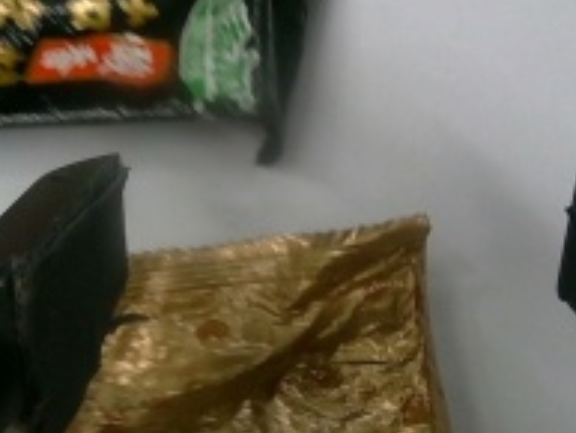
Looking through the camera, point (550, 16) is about 17.9 centimeters away.
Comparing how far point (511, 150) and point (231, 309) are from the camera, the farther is point (511, 150).
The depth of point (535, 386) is 14.2 centimeters.
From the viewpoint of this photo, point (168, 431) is 12.1 centimeters away.
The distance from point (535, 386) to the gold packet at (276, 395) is 5.9 centimeters.
